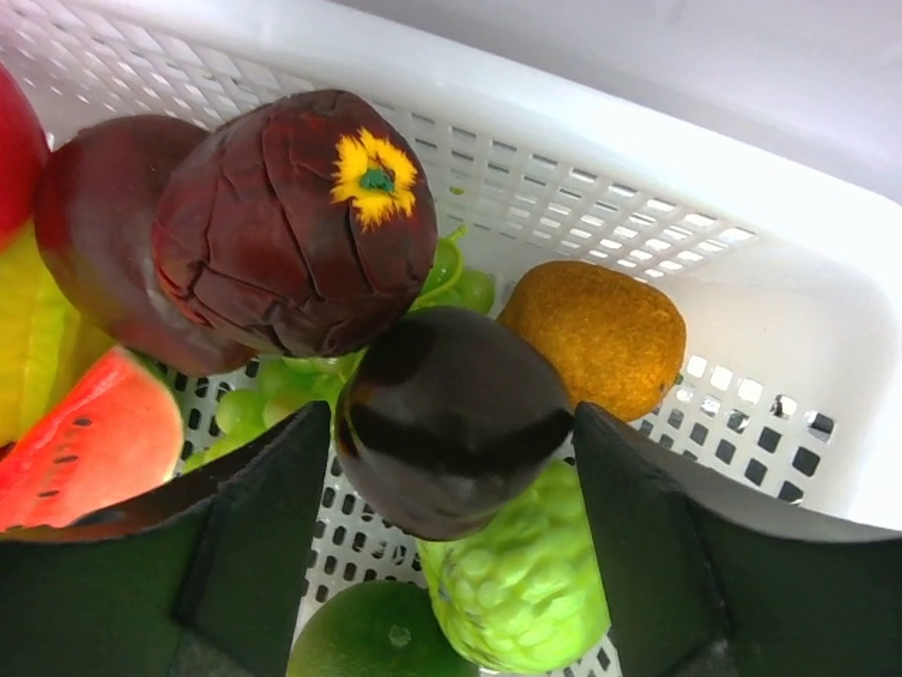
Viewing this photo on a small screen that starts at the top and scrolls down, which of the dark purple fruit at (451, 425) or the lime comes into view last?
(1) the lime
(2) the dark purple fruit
(1) the lime
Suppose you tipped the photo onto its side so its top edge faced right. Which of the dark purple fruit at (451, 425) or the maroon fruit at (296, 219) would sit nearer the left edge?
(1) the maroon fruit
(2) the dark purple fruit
(2) the dark purple fruit
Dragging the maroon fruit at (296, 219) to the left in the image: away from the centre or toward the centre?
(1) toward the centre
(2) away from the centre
(2) away from the centre
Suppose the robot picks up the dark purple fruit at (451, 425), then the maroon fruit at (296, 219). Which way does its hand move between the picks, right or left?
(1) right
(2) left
(2) left
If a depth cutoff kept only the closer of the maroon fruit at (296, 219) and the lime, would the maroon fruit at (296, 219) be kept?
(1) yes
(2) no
(1) yes
